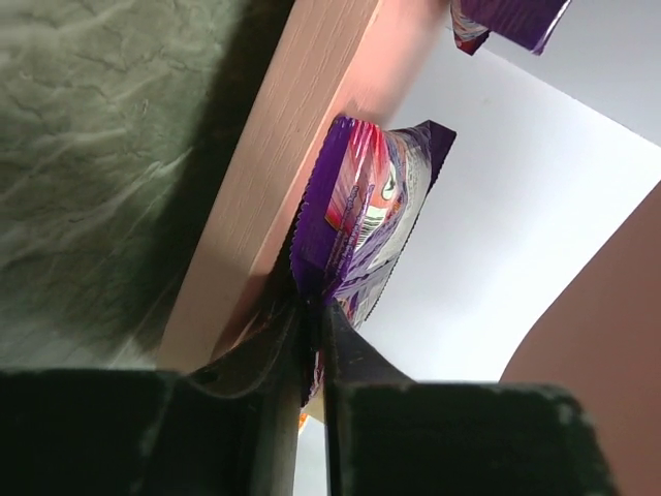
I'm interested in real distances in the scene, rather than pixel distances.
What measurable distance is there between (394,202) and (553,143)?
1.751ft

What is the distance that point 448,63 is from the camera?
1.829 ft

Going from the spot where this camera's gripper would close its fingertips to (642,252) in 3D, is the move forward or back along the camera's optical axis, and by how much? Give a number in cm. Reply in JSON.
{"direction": "forward", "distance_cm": 5.6}

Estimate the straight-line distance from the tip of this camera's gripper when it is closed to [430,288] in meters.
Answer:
0.459

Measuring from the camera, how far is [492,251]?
1.878 feet

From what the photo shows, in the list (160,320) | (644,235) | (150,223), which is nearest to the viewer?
(150,223)

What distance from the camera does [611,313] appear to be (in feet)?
0.662

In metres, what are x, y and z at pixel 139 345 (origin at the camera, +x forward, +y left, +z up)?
(0.142, 0.067, -0.034)

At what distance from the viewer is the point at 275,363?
0.269 feet

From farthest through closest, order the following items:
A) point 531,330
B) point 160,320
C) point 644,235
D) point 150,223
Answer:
point 531,330 → point 644,235 → point 160,320 → point 150,223

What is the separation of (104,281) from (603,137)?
65.0 cm

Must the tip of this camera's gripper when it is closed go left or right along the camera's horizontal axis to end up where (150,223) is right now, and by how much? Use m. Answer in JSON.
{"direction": "left", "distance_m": 0.039}

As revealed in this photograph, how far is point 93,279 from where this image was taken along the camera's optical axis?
9.1 cm

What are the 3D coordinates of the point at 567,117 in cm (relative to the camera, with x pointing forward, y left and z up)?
(55.4, -33.0, 18.5)

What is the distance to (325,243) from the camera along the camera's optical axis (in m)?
0.116

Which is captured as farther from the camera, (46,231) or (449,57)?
(449,57)

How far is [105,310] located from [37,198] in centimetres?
4.9

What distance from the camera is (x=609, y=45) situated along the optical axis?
0.455 metres

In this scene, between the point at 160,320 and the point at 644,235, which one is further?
the point at 644,235

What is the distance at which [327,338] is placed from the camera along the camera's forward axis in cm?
9.8

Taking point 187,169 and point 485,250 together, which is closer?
point 187,169

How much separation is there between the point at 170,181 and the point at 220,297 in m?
0.032

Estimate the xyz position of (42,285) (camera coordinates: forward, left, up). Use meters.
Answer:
(0.076, 0.054, -0.007)

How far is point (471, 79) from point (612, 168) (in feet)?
0.762

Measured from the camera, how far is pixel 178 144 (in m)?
0.093

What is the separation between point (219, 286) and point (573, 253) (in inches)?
23.37

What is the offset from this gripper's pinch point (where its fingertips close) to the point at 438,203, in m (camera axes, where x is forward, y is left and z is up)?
(0.421, -0.160, 0.085)
